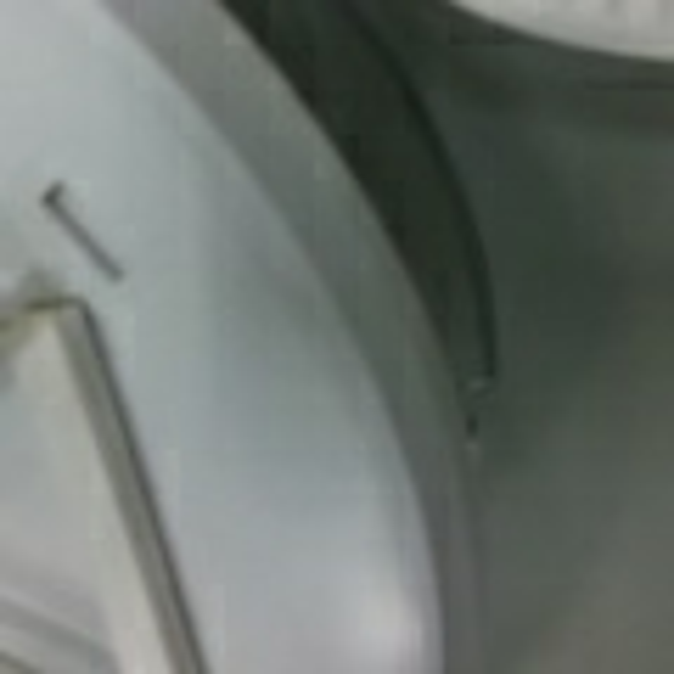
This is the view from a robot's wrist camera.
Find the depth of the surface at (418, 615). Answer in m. The z-distance from the camera to the surface at (418, 615) is 0.132m.
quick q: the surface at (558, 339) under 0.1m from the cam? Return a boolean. False
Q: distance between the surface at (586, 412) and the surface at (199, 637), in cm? Between the surface at (586, 412) and the surface at (199, 637), the distance is 10.8cm.
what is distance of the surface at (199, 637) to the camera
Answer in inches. The estimated depth of the surface at (199, 637) from the camera is 6.2in.
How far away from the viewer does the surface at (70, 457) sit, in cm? From where the picture was taken, the surface at (70, 457) is about 13.9cm away.
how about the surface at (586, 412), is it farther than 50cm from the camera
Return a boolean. False
